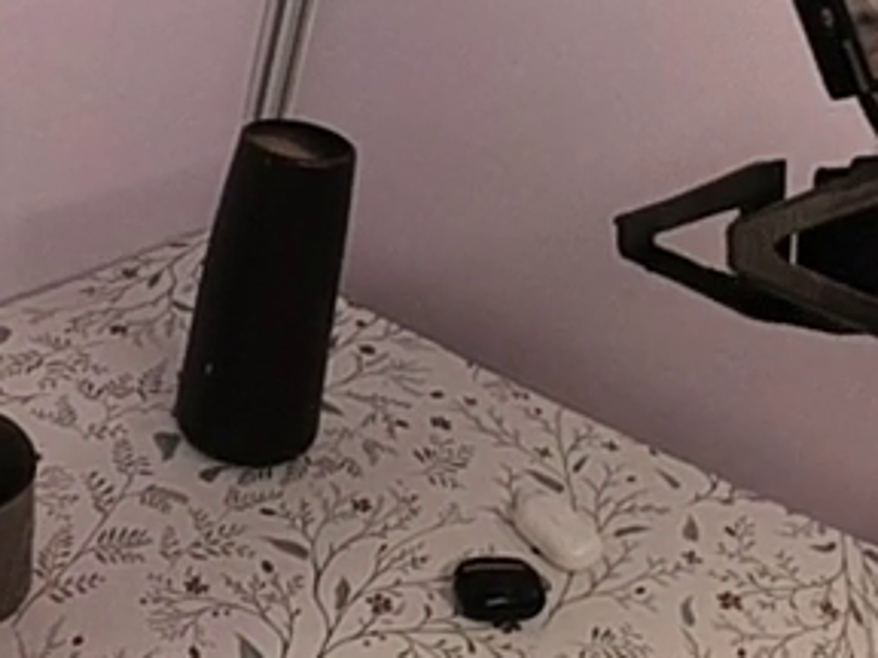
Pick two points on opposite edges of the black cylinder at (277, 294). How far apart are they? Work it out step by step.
Real size ≈ 8.3 cm
Edge pixels: (201, 281), (333, 305)
Size in the image = √((333 - 201)² + (305 - 281)²) = 134 px
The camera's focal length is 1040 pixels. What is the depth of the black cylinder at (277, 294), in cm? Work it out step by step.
Depth = focal length × real size / size in the image = 1040 × 8.3 / 134 = 64.4 cm
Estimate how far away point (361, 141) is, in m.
0.91
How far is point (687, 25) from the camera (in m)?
0.78
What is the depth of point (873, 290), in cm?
32.6
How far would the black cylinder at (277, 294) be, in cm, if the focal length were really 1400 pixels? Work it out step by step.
Depth = focal length × real size / size in the image = 1400 × 8.3 / 134 = 86.7 cm
